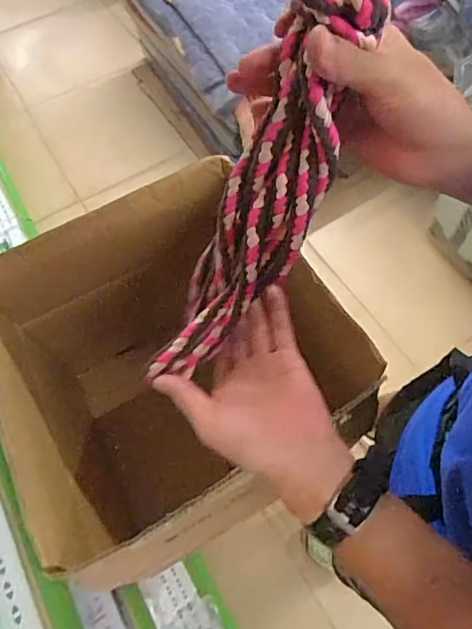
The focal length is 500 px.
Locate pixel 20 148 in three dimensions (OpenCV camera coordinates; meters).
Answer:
(-0.850, -0.658, 1.945)

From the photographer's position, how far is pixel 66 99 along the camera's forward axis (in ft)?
6.584

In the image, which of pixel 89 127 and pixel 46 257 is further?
pixel 89 127

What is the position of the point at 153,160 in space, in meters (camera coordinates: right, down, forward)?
(-0.333, -0.618, 1.961)

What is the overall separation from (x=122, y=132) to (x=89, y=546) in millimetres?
1640

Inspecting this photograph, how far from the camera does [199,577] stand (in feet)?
3.991

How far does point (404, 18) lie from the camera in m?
1.372

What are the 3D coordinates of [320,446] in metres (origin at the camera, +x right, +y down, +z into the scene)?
(0.059, 0.090, 0.357)

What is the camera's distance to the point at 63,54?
2190 mm

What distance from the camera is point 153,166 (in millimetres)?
1944

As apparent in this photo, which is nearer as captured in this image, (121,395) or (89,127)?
(121,395)

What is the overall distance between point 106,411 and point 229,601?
0.557 metres

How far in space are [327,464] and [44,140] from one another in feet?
6.475

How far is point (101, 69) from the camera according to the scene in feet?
7.406

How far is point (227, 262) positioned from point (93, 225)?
1.275ft

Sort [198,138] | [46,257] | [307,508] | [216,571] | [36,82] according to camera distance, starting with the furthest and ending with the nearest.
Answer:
[36,82] > [198,138] > [216,571] > [46,257] > [307,508]

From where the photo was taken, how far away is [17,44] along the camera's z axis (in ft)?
6.860

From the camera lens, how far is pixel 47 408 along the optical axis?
3.031ft

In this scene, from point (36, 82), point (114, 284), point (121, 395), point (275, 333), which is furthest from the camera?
point (36, 82)

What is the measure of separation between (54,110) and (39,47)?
414mm

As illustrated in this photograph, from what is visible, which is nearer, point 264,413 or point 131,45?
point 264,413

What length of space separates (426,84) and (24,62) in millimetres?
2325

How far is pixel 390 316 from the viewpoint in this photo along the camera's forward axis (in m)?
1.655
